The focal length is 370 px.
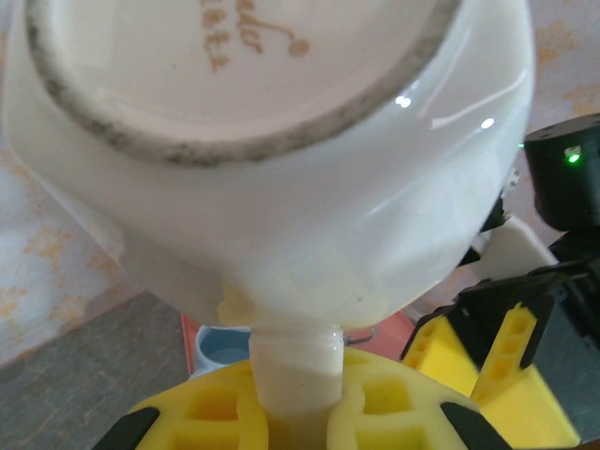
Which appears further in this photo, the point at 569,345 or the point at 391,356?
the point at 391,356

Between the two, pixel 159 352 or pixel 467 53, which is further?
pixel 159 352

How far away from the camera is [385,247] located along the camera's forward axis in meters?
0.06

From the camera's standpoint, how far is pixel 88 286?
0.59 meters

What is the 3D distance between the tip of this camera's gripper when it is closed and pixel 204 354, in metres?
0.45

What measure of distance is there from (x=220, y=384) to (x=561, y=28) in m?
0.61

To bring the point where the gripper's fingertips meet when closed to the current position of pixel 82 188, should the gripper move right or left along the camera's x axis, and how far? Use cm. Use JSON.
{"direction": "left", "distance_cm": 3.3}

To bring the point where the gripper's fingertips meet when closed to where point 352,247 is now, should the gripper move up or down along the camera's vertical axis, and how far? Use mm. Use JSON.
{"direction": "up", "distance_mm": 31}

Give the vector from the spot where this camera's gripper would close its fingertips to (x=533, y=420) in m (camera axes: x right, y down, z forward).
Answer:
(0.097, 0.046, 0.057)

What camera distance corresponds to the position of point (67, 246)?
537 millimetres

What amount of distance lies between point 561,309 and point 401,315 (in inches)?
20.78

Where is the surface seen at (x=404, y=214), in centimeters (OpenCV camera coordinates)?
(1.8, -0.2, 6.0)

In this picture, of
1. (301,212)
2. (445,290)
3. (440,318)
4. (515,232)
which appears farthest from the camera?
(445,290)

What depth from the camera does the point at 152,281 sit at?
66 mm

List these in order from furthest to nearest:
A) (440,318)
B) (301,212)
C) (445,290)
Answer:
(445,290), (440,318), (301,212)

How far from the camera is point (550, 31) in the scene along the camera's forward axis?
48.3 cm

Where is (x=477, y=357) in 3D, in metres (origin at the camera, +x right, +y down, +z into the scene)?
(0.114, 0.082, 0.229)

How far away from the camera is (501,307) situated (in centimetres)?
21.4

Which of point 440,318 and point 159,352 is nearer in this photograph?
point 440,318

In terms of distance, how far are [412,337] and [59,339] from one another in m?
0.56

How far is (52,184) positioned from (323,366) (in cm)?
5.3

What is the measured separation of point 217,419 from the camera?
72 mm

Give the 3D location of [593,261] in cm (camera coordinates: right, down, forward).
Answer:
(14.8, 1.7, 18.1)

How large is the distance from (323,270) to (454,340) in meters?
0.20

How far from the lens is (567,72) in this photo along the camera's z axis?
0.49 m

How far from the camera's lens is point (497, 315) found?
219mm

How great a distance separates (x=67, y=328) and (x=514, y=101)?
26.80 inches
